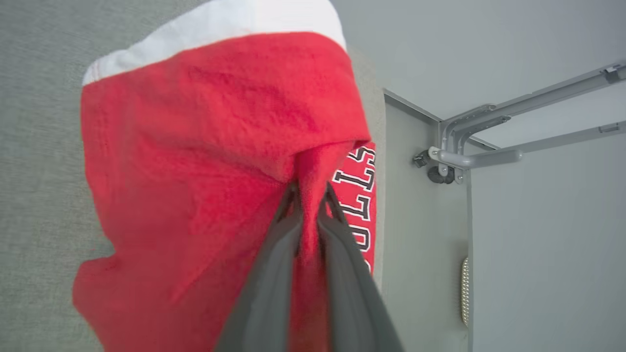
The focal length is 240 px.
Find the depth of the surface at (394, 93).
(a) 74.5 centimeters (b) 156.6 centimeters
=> a
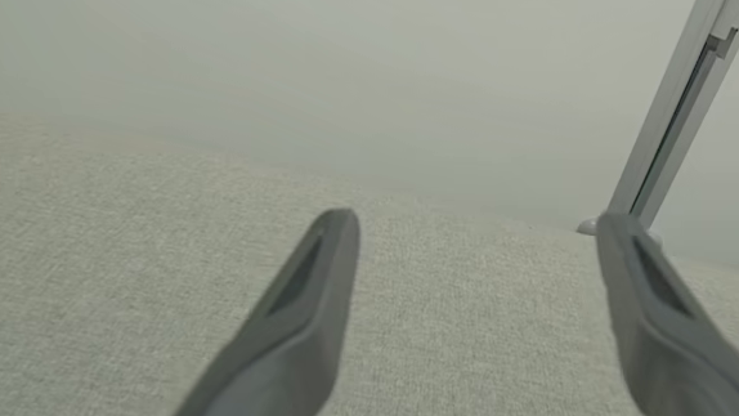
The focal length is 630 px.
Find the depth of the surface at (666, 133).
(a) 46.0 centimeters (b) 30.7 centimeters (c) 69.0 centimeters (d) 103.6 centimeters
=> c
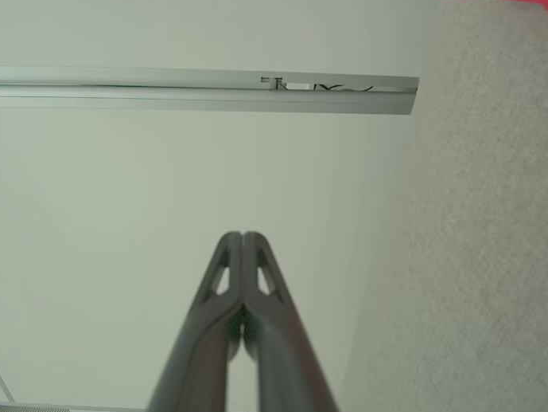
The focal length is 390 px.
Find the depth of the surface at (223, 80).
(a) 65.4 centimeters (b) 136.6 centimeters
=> a
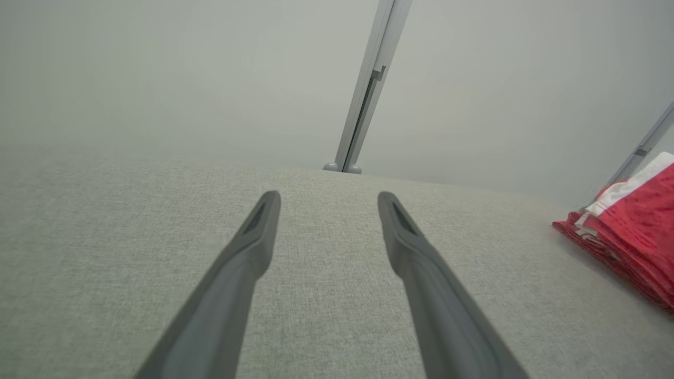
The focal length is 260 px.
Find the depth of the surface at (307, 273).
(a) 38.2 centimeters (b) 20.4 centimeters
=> b
